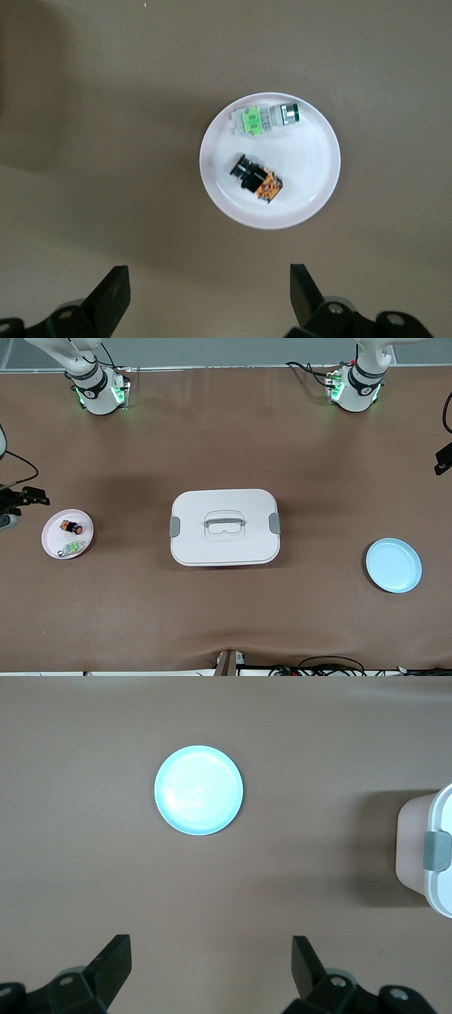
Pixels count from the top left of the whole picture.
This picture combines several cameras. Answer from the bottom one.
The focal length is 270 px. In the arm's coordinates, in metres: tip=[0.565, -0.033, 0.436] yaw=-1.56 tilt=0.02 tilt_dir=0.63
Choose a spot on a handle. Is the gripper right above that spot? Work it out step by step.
Handle: pixel (433, 851)
Going straight down, the gripper lands at: (226, 861)
Offset right in the picture: about 0.341 m
Offset up in the picture: about 0.028 m
Picture right, in the arm's axes = (cos(yaw), sin(yaw)) = (cos(-1.56), sin(-1.56)) = (0.011, -1.000)
Picture up, in the arm's axes = (-sin(yaw), cos(yaw)) = (1.000, 0.011)
Move = offset right * picture right + offset up * picture up = 0.341 * (0.011, -1.000) + 0.028 * (1.000, 0.011) = (0.032, -0.341) m
Target = tip + move = (0.565, -0.033) + (0.032, -0.341) = (0.597, -0.374) m
Distance to move = sqrt(0.032^2 + (-0.341)^2) = 0.342 m
Lined up (within 0.02 m)? 0.342 >= 0.02, so no
